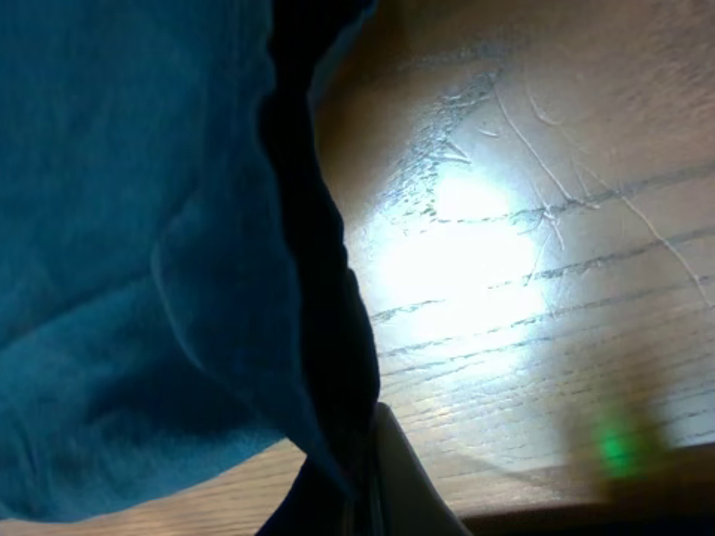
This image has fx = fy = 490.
Input: What's the camera depth reading for point 577,134?
Output: 0.137 m
Input: For this photo, is point 565,478 or point 708,414 closer to the camera?
Output: Point 708,414
Input: I want to know how far point 134,91 is from the camera.
Output: 0.155 m
Input: In this photo, does point 529,371 lie less than 0.44 m from the point the shot was taken from?
Output: Yes
Input: How far away from the viewer does point 364,107 sit?
Output: 0.146 m
